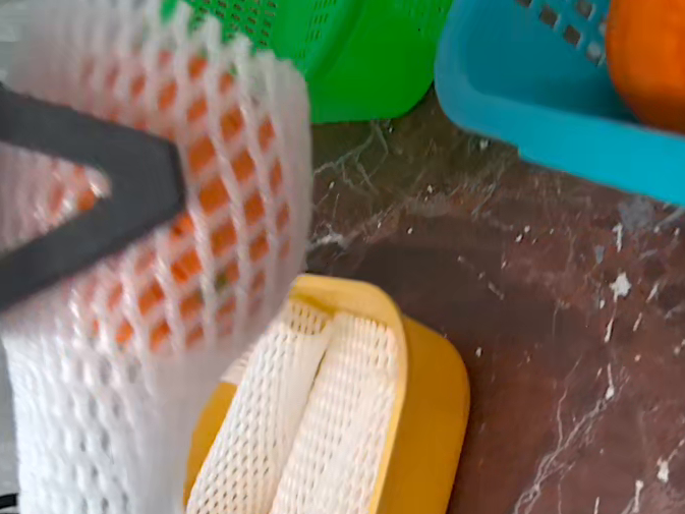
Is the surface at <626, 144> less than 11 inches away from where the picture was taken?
Yes

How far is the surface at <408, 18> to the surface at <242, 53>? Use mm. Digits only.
253

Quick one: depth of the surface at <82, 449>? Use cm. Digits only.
18

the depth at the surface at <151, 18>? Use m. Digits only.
0.18

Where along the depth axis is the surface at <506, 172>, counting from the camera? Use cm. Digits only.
38

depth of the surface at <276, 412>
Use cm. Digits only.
39

